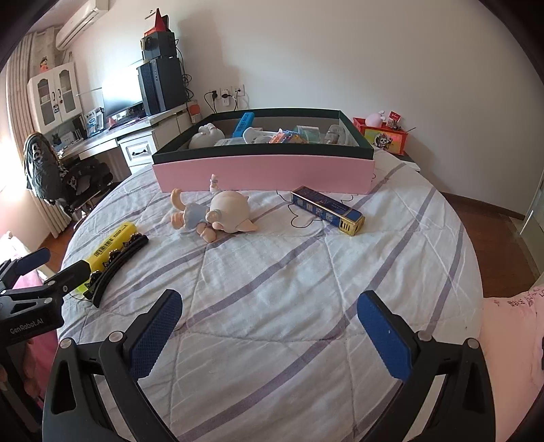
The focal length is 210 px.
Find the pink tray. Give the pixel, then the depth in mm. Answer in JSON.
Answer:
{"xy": [265, 173], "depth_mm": 237}

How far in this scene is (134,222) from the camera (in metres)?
0.224

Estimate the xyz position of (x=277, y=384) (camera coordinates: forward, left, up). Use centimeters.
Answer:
(9.8, -0.5, -8.7)

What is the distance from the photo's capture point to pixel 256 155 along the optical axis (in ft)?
0.729

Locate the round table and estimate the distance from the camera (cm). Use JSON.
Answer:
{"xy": [425, 245], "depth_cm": 16.1}

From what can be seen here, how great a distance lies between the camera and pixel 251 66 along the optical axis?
1.048 meters

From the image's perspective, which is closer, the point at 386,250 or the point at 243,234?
the point at 386,250

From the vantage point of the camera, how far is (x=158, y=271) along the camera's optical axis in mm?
166

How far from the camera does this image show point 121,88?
40.22 inches

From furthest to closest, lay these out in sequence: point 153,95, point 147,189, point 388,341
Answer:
point 153,95 → point 147,189 → point 388,341

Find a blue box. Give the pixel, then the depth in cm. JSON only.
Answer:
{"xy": [328, 210], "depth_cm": 19.3}

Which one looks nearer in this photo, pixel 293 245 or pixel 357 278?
pixel 357 278

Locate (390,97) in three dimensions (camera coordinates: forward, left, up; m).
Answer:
(1.003, -0.814, 0.907)

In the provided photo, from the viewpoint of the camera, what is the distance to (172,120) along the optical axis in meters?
1.041

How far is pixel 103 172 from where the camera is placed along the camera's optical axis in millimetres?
1336

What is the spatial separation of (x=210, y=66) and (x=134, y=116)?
27.09 inches

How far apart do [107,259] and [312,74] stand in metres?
1.418

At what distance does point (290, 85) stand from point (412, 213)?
1303 mm

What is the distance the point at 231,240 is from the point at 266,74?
1.361 meters

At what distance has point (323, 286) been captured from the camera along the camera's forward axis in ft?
0.485

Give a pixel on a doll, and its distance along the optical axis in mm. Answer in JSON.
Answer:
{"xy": [213, 213], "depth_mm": 176}
